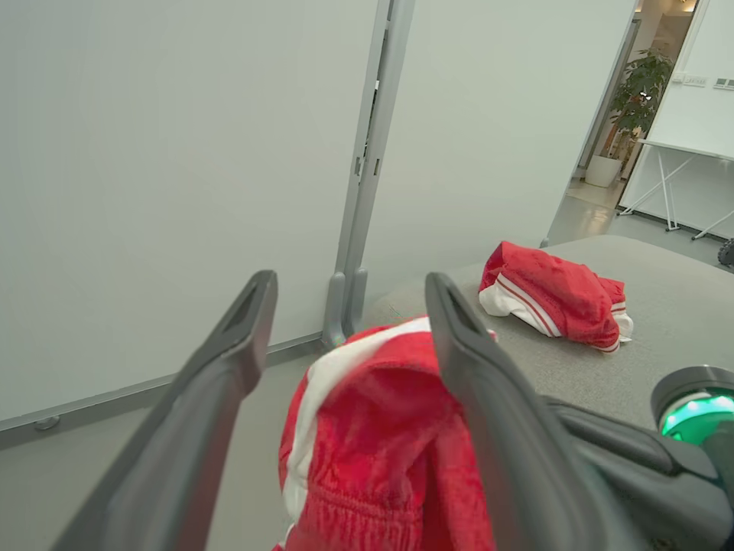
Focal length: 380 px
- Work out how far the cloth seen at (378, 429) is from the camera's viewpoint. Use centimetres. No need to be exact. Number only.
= 12
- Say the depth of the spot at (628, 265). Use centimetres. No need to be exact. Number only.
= 87
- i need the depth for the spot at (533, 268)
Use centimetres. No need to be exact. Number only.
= 49
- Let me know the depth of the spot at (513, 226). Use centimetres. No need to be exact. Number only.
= 129
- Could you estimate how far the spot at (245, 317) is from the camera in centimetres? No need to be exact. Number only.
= 9
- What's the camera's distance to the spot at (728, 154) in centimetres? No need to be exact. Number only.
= 296
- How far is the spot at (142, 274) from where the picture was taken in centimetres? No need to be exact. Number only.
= 57
